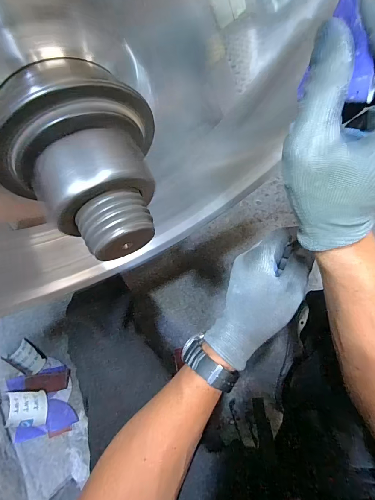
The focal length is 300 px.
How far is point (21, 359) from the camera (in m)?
0.774
